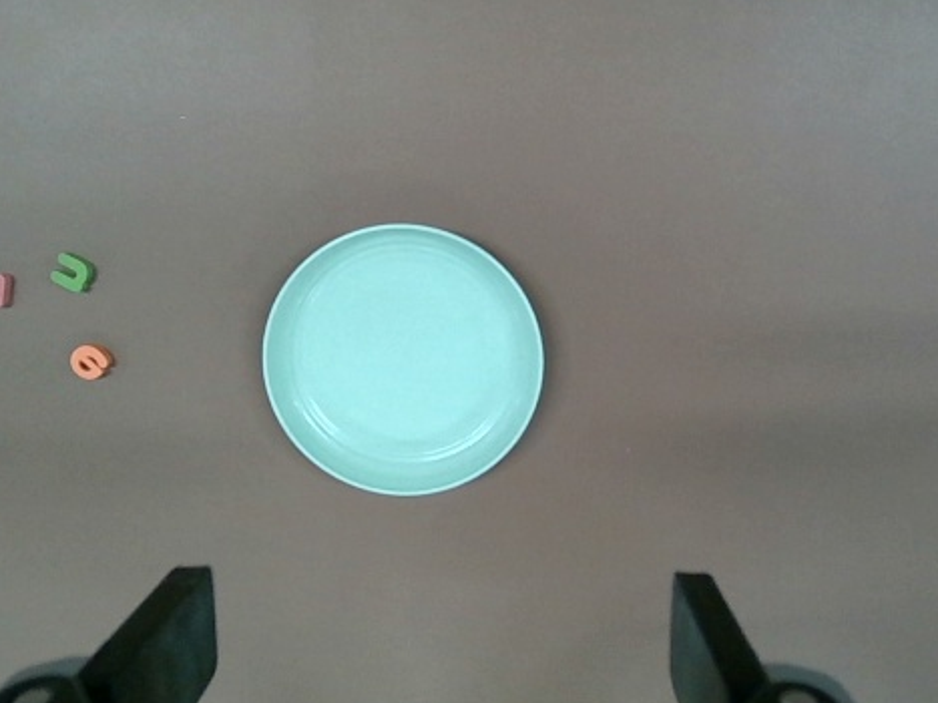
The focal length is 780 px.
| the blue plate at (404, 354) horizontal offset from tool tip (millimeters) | 56 to the left |
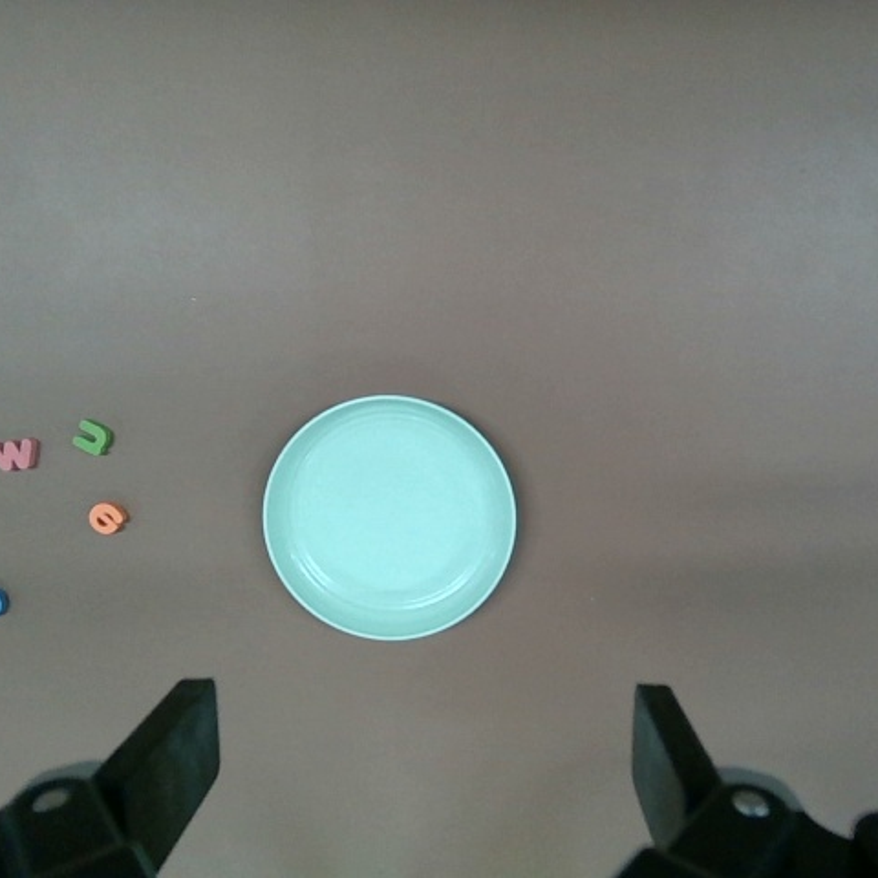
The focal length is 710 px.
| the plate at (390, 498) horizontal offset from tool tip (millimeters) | 56 to the left |
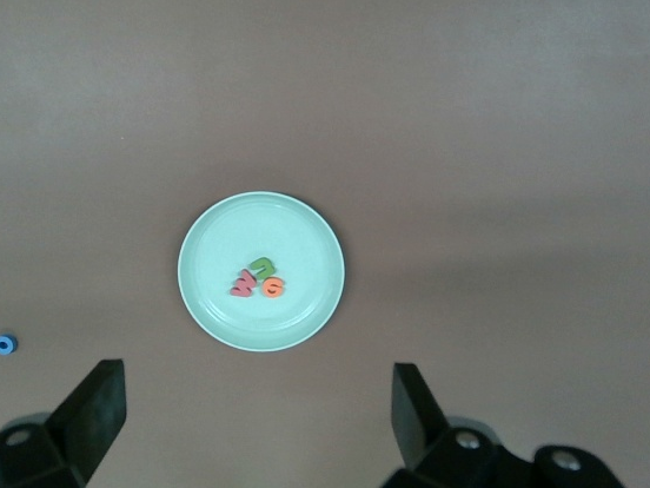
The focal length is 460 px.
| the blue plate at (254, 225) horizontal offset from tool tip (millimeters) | 31 to the left |
